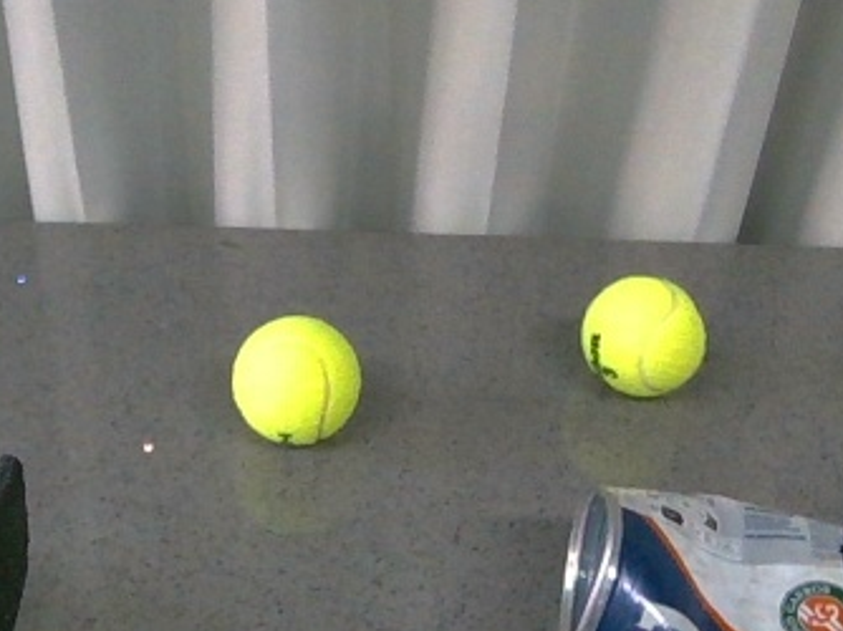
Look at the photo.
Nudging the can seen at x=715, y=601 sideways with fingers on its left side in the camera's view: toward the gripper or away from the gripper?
away from the gripper
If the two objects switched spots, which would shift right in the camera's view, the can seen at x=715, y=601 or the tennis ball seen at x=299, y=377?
the tennis ball
